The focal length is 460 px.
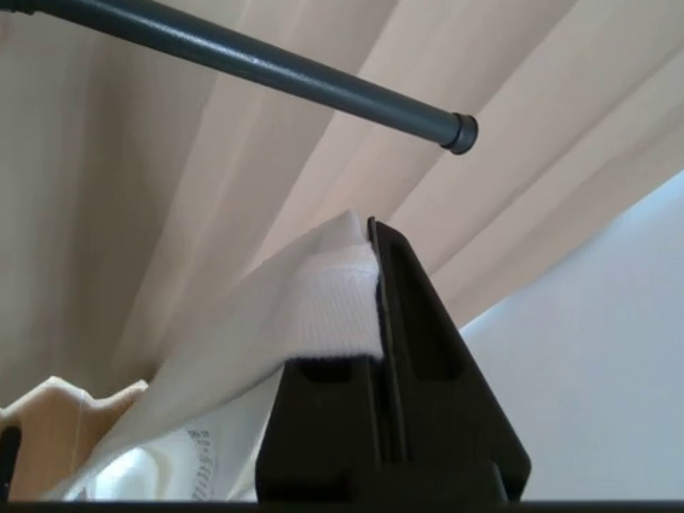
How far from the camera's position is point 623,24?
1.819 ft

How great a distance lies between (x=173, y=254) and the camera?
756mm

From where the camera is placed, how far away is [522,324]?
1027 millimetres

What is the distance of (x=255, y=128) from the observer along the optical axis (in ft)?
1.919

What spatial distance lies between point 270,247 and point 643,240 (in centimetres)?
66.5

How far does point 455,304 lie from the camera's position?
1.085 metres

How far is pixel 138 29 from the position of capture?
0.640ft

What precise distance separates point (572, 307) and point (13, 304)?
1051mm

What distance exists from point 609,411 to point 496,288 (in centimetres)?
31.8

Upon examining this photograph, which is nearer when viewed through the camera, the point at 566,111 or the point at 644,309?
the point at 566,111

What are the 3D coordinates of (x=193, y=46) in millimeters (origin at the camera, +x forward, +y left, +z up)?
(208, 68, 96)

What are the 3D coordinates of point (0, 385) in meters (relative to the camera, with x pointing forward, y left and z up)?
(0.994, 0.759, -0.287)

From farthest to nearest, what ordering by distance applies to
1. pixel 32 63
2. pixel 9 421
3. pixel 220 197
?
pixel 9 421 → pixel 220 197 → pixel 32 63

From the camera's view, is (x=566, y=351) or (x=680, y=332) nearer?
(x=680, y=332)

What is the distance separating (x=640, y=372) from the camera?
2.657 ft

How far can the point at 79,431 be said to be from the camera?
3.700ft

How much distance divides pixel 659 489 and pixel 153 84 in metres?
0.968

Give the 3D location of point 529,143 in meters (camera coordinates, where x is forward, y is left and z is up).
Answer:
(0.688, -0.278, 0.168)

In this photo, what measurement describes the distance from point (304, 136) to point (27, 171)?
0.361m

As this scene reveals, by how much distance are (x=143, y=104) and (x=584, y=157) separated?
2.155 feet

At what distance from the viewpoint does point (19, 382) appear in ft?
3.400

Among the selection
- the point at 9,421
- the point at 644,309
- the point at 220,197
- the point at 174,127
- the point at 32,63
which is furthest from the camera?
the point at 9,421

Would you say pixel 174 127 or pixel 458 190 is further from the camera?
pixel 458 190
